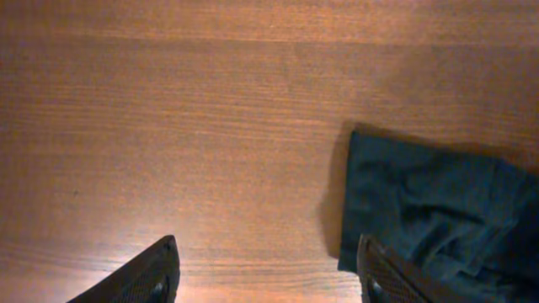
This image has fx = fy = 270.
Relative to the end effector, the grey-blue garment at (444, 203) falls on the right.
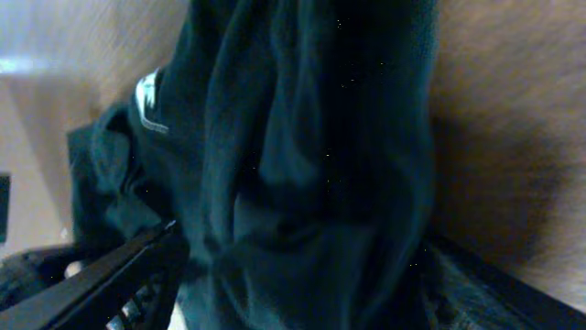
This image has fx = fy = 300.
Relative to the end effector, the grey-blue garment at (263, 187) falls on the left.
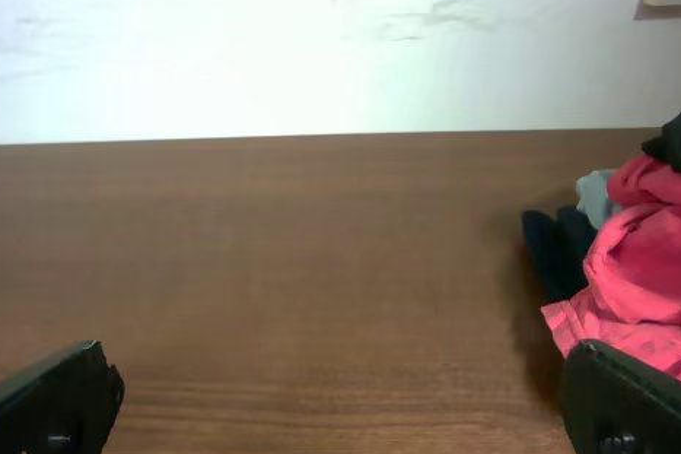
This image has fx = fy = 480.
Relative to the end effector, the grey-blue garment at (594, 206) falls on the right.
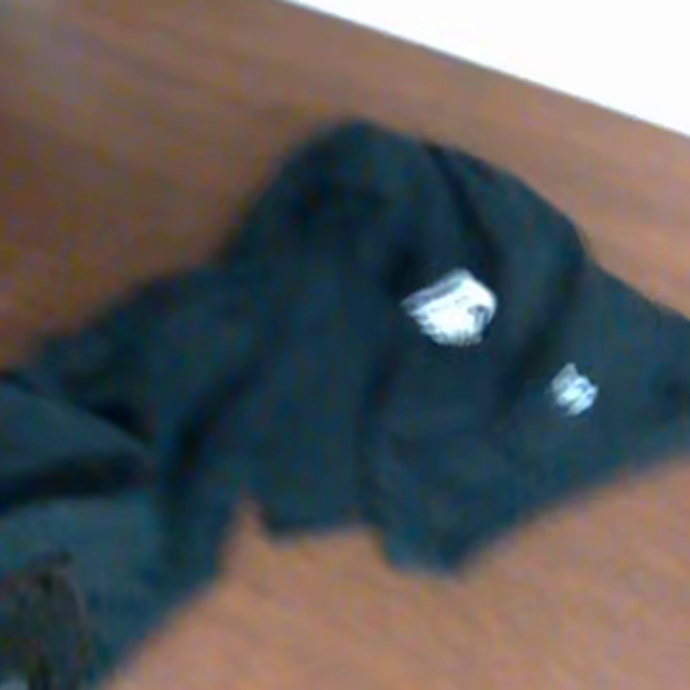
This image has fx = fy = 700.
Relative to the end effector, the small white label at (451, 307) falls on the right.
